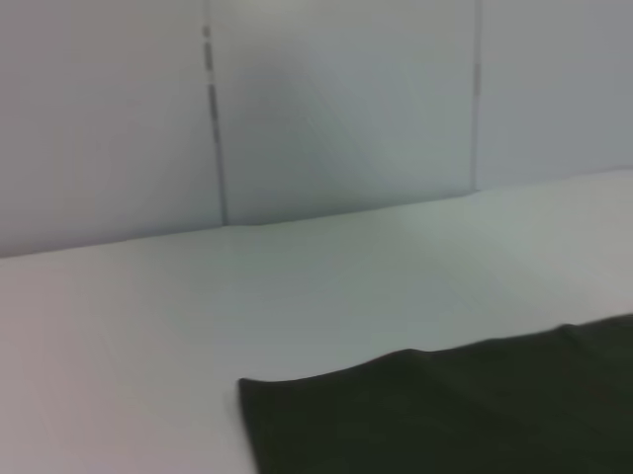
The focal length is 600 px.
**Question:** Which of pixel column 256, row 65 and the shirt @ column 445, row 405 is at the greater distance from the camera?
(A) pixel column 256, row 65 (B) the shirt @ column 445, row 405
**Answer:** A

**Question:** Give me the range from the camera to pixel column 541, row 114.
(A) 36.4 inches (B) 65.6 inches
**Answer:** A

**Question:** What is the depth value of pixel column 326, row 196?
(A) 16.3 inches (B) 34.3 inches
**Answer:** B

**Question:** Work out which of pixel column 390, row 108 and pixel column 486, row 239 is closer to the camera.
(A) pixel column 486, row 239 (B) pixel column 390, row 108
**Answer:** A

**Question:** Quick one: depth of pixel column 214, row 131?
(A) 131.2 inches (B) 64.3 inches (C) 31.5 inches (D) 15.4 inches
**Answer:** C

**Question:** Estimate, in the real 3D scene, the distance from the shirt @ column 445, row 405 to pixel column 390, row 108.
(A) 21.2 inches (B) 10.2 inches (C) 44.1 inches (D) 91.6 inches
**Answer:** A

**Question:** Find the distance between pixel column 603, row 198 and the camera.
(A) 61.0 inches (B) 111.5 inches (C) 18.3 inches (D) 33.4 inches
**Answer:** D

